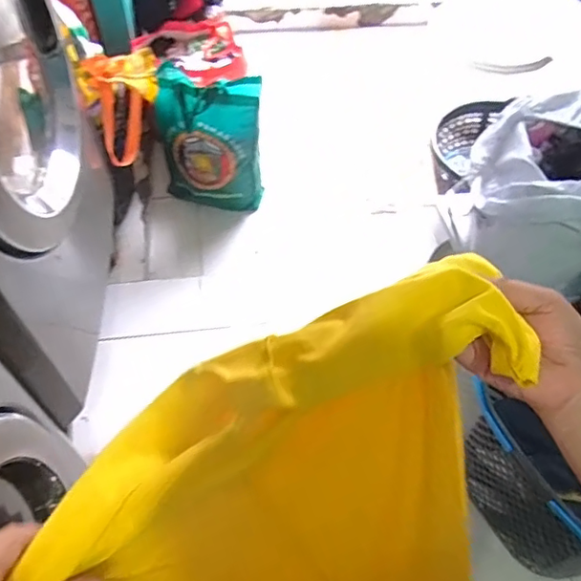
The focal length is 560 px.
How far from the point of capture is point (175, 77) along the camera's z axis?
1630 millimetres

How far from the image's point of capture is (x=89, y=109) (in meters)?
1.29

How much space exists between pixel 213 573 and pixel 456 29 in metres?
2.01

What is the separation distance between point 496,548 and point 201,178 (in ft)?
4.27

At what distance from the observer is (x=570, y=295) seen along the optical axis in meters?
1.65

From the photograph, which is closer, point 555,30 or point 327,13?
point 555,30

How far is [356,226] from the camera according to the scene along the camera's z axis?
6.204 ft

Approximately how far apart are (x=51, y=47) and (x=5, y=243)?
44.8 centimetres

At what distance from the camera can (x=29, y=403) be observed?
0.86 metres

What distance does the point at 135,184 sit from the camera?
6.339 feet

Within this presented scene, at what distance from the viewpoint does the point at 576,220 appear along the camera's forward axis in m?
1.08

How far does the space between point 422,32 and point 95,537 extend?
6.968ft

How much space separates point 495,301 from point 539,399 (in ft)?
0.26

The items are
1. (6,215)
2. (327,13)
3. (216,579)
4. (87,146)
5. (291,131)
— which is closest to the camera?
(216,579)

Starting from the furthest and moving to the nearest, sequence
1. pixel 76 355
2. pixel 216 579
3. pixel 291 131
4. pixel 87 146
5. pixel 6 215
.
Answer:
pixel 291 131 → pixel 87 146 → pixel 76 355 → pixel 6 215 → pixel 216 579

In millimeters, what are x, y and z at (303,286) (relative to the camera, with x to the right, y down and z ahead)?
(41, -14, 1774)

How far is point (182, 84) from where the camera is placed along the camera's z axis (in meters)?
1.61

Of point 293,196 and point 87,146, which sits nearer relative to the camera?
point 87,146

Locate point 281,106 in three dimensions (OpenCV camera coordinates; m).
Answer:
(-0.035, -0.702, 2.146)

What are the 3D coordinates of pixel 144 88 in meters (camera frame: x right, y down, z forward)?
(-0.396, -0.550, 1.530)

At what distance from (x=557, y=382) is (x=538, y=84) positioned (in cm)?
158.8

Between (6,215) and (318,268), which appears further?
(318,268)

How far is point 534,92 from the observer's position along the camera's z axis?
169.7cm
